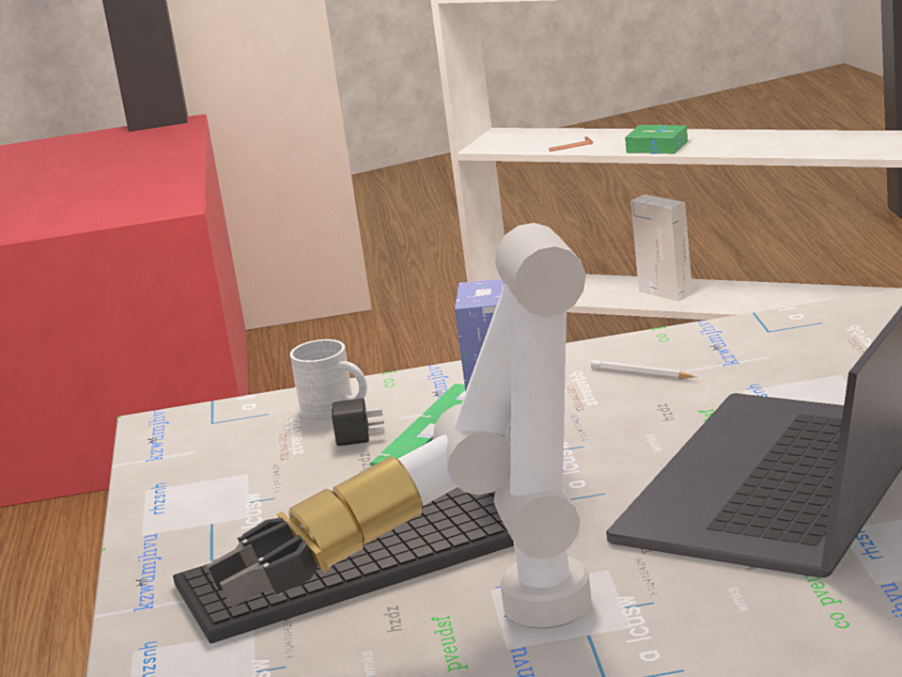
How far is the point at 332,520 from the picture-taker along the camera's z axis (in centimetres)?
159.1

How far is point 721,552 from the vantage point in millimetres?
1707

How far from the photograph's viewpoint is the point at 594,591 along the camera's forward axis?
5.549 feet

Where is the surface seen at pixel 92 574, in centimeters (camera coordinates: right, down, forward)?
(-62.7, 41.2, 315.8)

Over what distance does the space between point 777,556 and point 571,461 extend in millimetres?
322

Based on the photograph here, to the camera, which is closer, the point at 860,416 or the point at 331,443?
the point at 860,416

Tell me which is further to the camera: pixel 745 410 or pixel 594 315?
pixel 594 315

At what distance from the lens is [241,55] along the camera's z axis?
12.821 ft

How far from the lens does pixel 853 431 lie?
1.60 meters

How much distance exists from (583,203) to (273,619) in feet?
10.10

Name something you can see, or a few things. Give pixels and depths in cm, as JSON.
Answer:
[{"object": "pencil", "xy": [640, 369], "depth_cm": 212.6}, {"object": "mug", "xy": [323, 377], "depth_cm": 210.6}]

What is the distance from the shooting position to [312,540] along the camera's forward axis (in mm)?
1585

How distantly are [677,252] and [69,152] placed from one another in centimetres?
136.3

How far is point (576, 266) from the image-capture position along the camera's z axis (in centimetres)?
152.5

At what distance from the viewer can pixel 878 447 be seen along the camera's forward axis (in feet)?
5.60

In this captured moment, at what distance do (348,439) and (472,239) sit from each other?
4.229ft

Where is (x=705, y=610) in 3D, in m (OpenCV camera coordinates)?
(0.231, 0.247, 1.637)

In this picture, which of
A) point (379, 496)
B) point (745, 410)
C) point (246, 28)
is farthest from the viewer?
point (246, 28)
